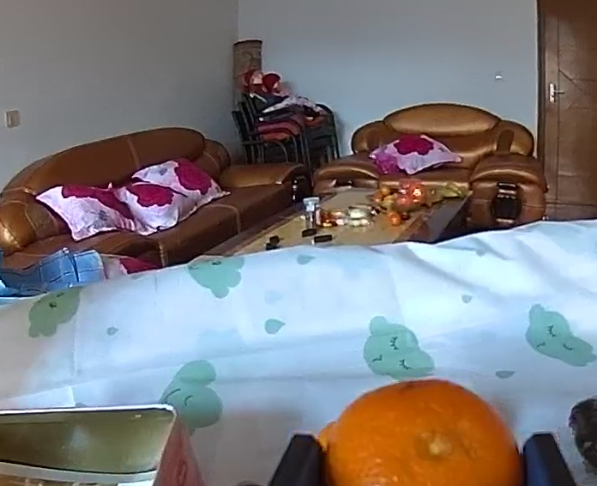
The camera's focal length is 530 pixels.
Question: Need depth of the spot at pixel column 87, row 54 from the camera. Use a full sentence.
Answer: The spot at pixel column 87, row 54 appears at a camera distance of 3.02 metres.

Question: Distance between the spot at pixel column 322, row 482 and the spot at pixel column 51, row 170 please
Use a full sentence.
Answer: The spot at pixel column 322, row 482 and the spot at pixel column 51, row 170 are 2.85 metres apart.

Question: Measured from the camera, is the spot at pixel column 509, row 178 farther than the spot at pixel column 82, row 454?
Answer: Yep.

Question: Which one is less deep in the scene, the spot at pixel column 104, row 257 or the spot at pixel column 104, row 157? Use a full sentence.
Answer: Of the spot at pixel column 104, row 257 and the spot at pixel column 104, row 157, the one in front from the camera's view is the spot at pixel column 104, row 257.

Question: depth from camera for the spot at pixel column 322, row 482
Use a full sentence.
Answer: The camera is separated from the spot at pixel column 322, row 482 by 0.11 metres.

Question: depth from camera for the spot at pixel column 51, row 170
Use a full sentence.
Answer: Judging by eye, the spot at pixel column 51, row 170 is 2.58 metres from the camera.

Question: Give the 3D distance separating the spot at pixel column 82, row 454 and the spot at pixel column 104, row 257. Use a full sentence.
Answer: The straight-line distance between the spot at pixel column 82, row 454 and the spot at pixel column 104, row 257 is 1.40 metres.

